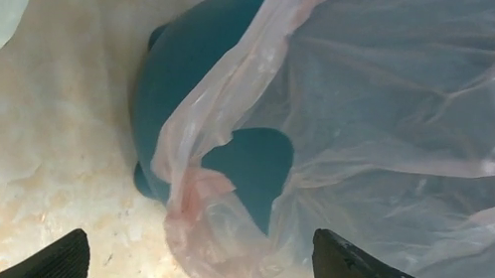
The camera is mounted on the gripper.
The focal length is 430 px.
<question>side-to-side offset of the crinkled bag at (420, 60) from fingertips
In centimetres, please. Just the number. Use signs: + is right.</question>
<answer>+7.6</answer>
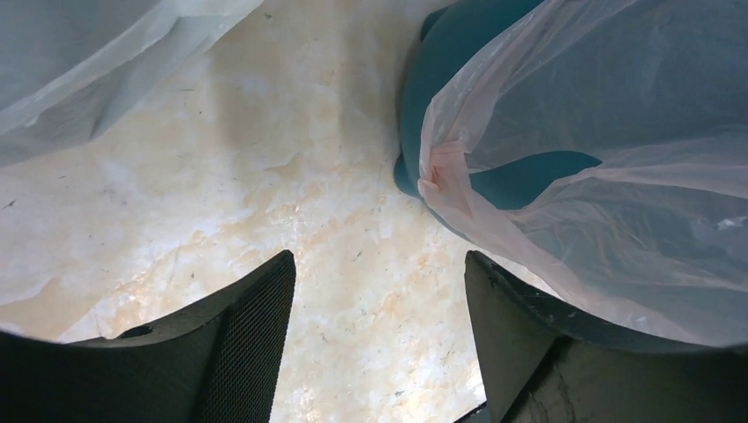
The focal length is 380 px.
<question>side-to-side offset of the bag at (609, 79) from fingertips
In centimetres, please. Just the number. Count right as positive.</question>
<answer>+8.1</answer>
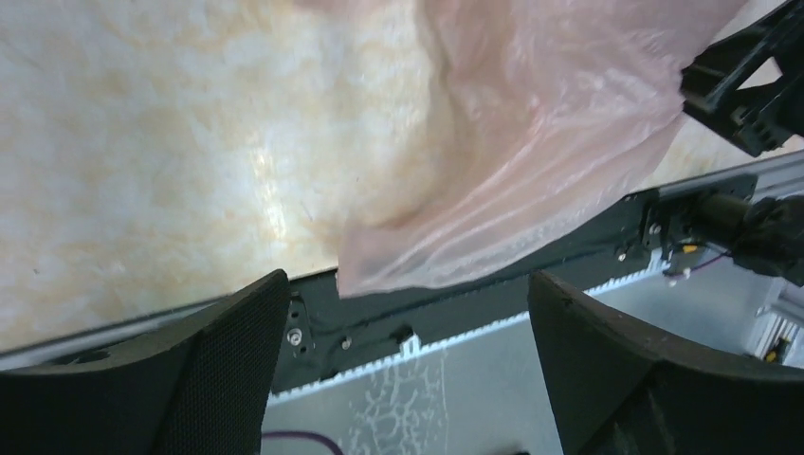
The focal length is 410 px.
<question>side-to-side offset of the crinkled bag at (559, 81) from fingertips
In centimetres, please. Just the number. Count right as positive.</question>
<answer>+11.5</answer>
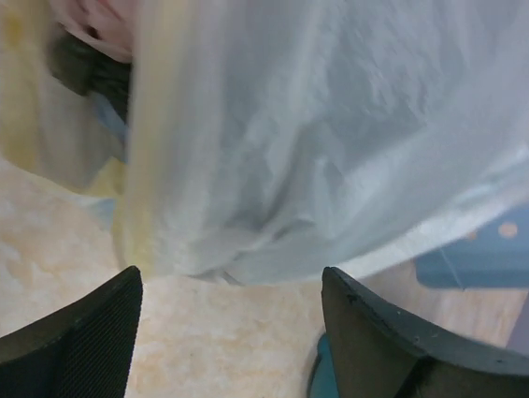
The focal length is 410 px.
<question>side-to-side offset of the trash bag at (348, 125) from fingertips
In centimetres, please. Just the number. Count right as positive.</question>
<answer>+5.0</answer>
